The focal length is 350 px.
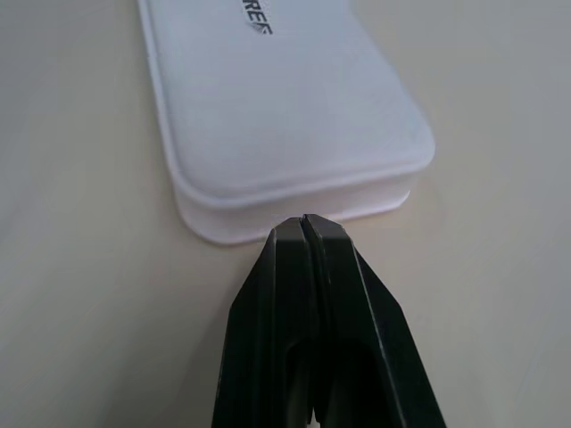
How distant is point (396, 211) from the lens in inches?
4.95

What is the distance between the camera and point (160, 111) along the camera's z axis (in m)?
0.104

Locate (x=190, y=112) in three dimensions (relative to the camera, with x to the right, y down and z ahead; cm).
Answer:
(-2.6, -2.9, 10.0)

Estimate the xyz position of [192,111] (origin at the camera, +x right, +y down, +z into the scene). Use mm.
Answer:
(-25, -29, 101)

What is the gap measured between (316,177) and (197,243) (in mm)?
41

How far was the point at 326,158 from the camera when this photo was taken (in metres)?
0.097

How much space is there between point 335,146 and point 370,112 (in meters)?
0.021

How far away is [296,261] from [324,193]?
34 mm

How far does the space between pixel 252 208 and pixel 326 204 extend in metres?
0.022

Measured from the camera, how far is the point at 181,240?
0.108 metres

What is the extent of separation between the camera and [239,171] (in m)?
0.094

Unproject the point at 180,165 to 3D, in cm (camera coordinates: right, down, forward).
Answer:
(-2.6, -1.3, 9.1)

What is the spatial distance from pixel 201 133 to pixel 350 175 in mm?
43

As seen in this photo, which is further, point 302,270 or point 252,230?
point 252,230

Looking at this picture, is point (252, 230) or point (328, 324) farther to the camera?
point (252, 230)

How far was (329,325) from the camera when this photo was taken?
58 millimetres

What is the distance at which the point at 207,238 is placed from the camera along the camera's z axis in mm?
104

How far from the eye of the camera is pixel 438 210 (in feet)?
0.419

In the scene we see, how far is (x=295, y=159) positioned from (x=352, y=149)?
0.058ft

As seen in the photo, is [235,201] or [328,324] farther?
[235,201]

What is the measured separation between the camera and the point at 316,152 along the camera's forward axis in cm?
9.7
